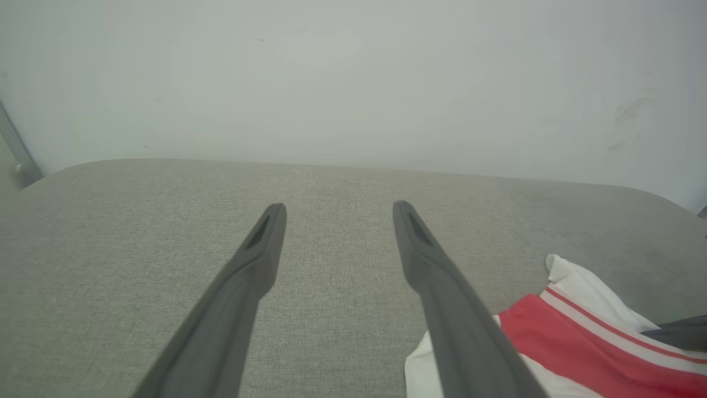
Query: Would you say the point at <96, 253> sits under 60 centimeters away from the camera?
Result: yep
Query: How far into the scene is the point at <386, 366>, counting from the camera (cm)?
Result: 18.7
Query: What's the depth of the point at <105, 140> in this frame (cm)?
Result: 57.0
